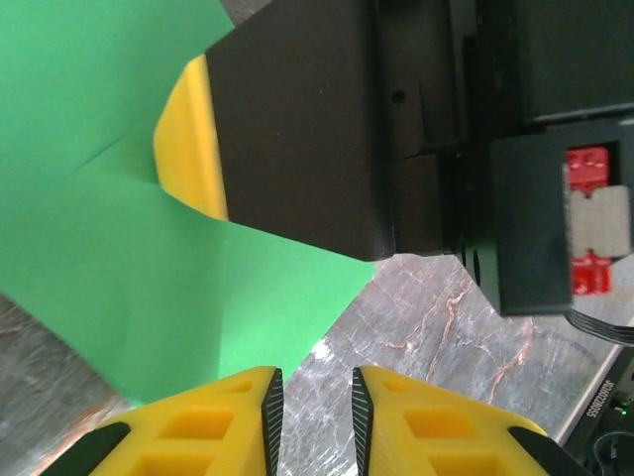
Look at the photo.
how far is the point at (409, 295) from the point at (415, 131) in real life
Report lengths in centimetres.
Somewhere around 11.6 cm.
Based on this photo, what's the distance between the point at (81, 418) and the point at (42, 282) in centimetres?
It's about 3.8 cm.
between the point at (409, 295) and the point at (81, 418) which is further from camera
It would be the point at (409, 295).
